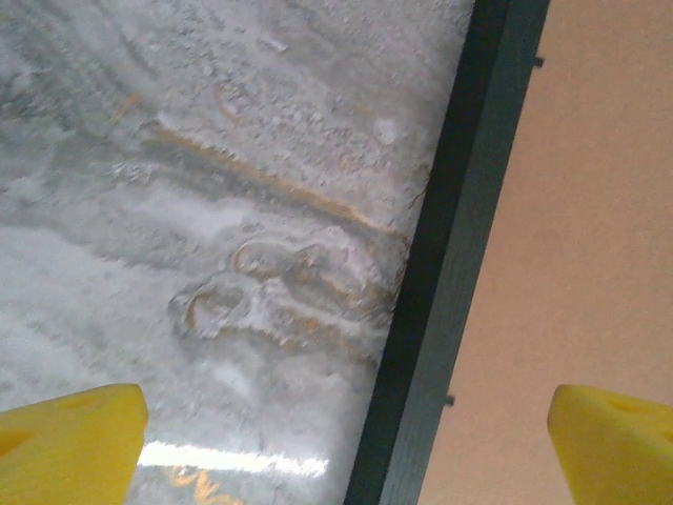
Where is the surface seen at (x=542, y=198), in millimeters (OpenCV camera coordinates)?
(97, -27, 200)

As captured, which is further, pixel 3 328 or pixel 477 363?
pixel 477 363

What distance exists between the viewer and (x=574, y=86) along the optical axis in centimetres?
19.9

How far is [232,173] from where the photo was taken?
15.1 cm

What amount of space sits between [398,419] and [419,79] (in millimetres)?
138

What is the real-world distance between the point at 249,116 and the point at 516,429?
196mm

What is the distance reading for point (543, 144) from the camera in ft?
0.65

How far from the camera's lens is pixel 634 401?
0.08 meters

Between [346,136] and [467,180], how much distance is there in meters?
0.05

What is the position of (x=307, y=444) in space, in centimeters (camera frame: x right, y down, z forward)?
(-1.4, 8.0, 17.2)

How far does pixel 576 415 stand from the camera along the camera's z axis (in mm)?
83

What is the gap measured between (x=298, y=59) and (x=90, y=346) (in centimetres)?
12.7

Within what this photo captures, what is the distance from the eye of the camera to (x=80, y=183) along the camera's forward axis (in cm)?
13.5

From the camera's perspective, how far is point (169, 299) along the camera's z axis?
0.15 meters

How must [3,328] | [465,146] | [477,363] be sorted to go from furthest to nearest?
[477,363] > [465,146] > [3,328]

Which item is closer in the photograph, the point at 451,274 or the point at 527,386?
the point at 451,274

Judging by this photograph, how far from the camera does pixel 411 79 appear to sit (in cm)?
17.0

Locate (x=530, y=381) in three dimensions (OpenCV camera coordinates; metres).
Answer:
(0.096, 0.065, 0.209)

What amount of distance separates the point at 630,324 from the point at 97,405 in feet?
0.85

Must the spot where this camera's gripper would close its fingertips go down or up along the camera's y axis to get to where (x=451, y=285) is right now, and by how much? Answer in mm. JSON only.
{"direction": "up", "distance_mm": 22}

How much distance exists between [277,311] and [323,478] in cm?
7.7

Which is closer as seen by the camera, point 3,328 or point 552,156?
point 3,328

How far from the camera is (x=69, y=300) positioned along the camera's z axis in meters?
0.14

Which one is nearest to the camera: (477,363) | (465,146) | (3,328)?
(3,328)

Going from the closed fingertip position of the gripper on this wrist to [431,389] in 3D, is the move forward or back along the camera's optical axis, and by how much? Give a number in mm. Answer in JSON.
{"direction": "forward", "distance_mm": 70}

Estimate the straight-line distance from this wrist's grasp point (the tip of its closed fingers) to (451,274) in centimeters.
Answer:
8.3

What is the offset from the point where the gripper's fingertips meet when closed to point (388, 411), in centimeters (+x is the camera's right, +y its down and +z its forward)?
(1.8, 2.9, 7.3)
